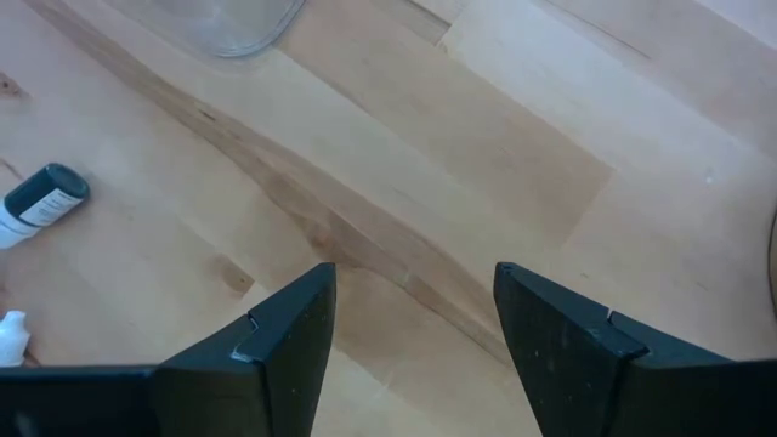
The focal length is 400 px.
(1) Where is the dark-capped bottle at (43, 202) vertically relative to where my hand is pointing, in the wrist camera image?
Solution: 0.2 in up
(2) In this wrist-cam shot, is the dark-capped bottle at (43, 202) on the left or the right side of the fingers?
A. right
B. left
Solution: B. left
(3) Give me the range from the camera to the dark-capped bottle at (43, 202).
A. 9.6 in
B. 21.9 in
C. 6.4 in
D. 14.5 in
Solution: C. 6.4 in
